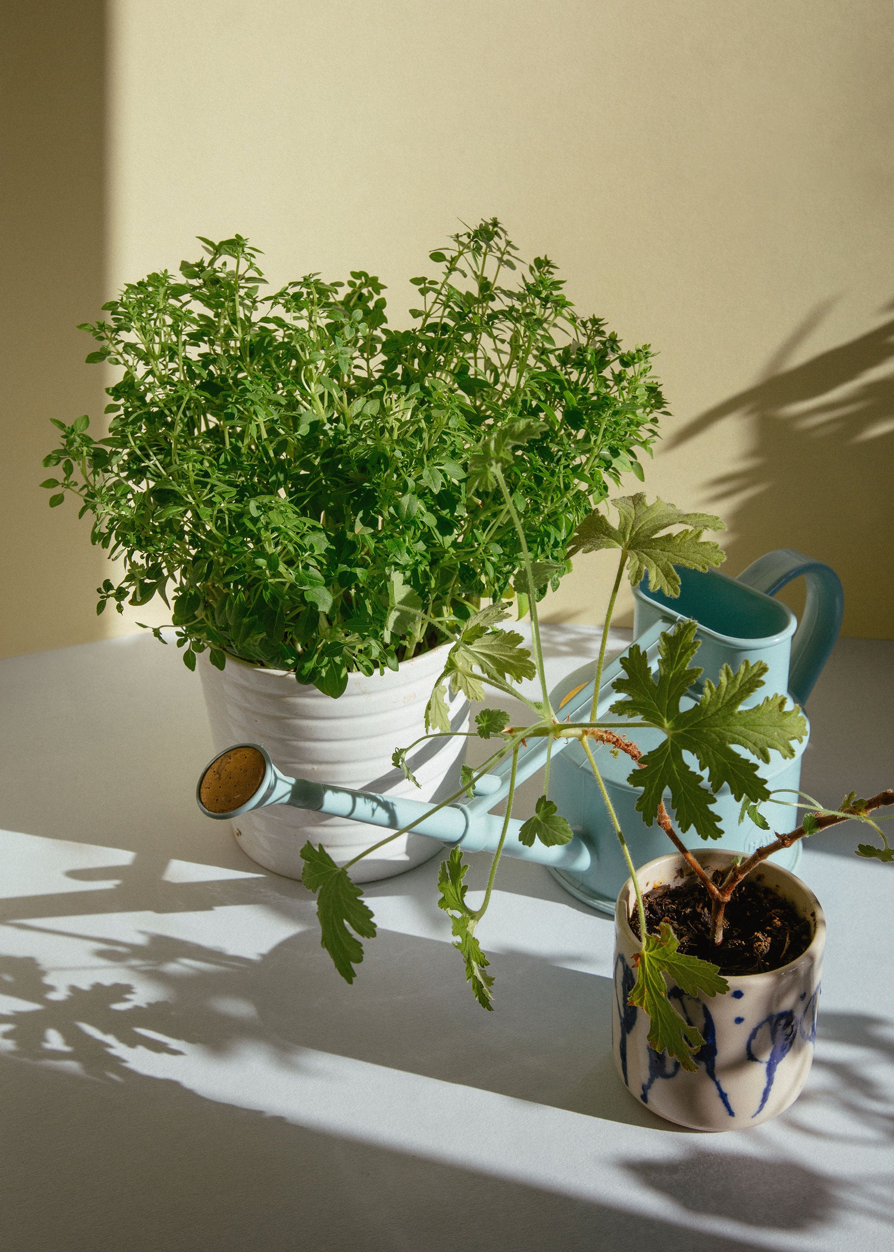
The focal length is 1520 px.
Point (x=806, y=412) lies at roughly 106.8 centimetres from the camera.
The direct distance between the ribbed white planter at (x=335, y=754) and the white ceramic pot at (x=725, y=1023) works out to 24.7 centimetres.
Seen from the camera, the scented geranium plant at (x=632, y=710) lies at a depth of 60.8 centimetres.
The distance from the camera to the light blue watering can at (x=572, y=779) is 80.0 centimetres.
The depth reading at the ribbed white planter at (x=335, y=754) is 78.3 centimetres.
